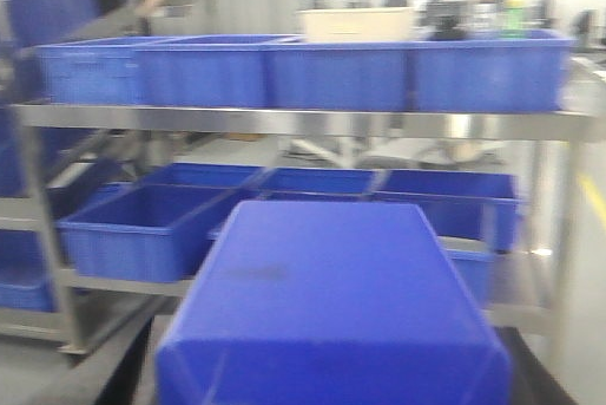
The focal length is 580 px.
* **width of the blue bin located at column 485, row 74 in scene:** 15 centimetres.
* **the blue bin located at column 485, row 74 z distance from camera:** 127 centimetres.
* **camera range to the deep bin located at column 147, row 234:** 171 centimetres.
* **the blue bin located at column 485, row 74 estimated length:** 33 centimetres.
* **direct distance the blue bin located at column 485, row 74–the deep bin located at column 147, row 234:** 102 centimetres.
